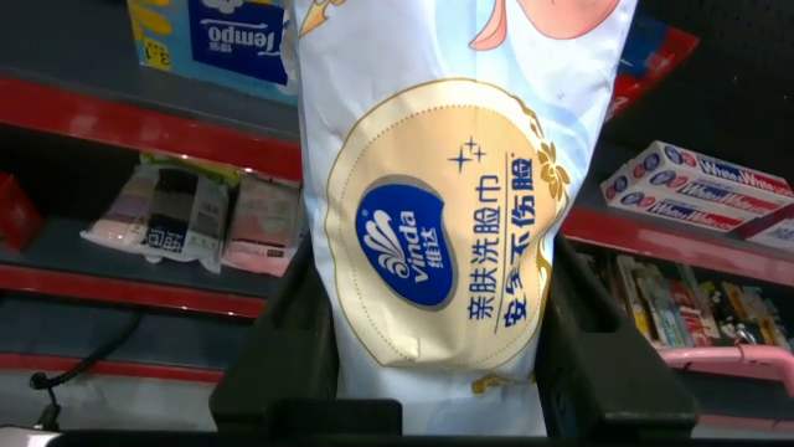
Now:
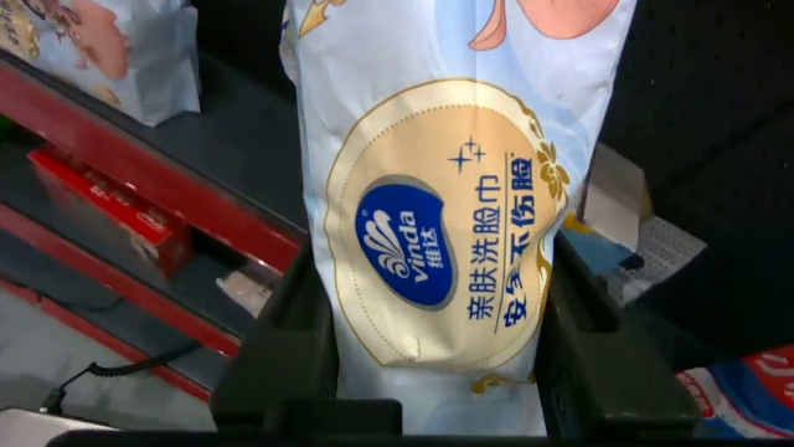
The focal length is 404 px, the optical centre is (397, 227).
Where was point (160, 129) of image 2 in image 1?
out of view
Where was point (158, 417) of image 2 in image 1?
[96, 410]
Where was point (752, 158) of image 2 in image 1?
out of view
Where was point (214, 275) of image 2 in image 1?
[80, 231]
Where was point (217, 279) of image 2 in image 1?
[81, 233]
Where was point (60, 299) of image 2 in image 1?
out of view
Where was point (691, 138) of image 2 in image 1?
out of view
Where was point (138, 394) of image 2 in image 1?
[64, 398]
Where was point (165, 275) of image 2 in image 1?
[22, 244]
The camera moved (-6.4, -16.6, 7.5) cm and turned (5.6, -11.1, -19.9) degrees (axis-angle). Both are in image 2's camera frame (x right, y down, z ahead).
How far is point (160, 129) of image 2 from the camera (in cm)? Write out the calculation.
Same point in image 1: out of view, so can't triangulate
Depth by eye ≈ 34.7 cm
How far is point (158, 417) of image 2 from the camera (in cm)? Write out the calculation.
Same point in image 1: (96, 410)
Lens distortion: small
With the camera's turn undone = (96, 410) rotated by (-5.6, 11.1, 19.9) degrees = (150, 340)
Disparity in y = 340 − 417 = -77 px
Pixels from centre = 340 − 227 = 113 px
Depth = (focal length × move down − pixels from centre × move ahead) / disparity = (404 × (-16.6) − 113 × 7.5) / (-77) = (-6706.4 − 847.5) / (-77) = -7553.9 / (-77) = 98.1 cm
